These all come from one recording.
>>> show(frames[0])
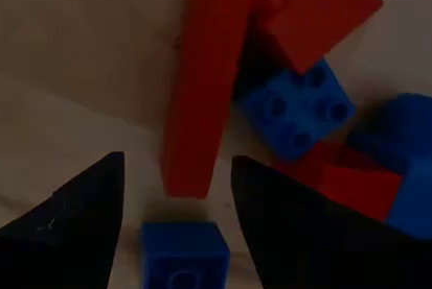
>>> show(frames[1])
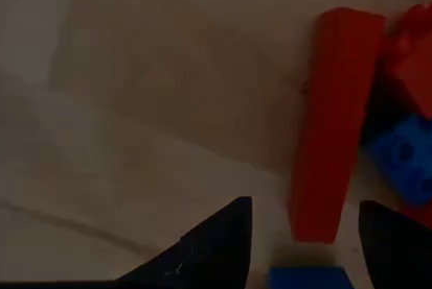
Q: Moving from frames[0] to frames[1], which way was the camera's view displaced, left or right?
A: left
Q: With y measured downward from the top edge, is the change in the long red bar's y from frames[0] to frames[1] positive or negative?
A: positive
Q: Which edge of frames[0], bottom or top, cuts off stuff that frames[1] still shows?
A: top
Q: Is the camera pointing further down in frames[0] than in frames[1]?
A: yes
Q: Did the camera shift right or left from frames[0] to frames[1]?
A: left
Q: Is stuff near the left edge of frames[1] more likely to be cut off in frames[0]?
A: yes
